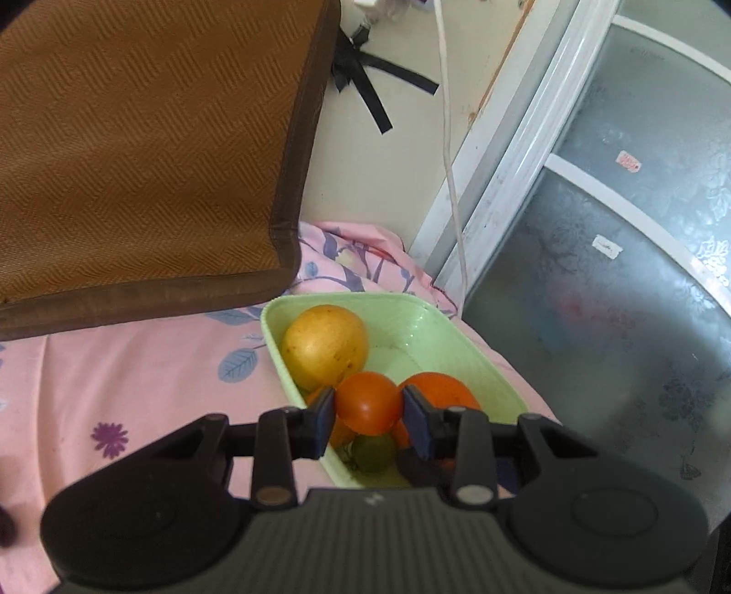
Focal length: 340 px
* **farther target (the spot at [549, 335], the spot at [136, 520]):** The spot at [549, 335].
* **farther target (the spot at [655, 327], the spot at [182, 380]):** The spot at [655, 327].
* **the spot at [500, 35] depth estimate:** 35.9 cm.
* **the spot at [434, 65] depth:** 35.1 cm.
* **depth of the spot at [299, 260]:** 37.4 cm.
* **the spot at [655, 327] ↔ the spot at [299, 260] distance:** 44.6 cm.
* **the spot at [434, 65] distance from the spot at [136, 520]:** 49.1 cm.
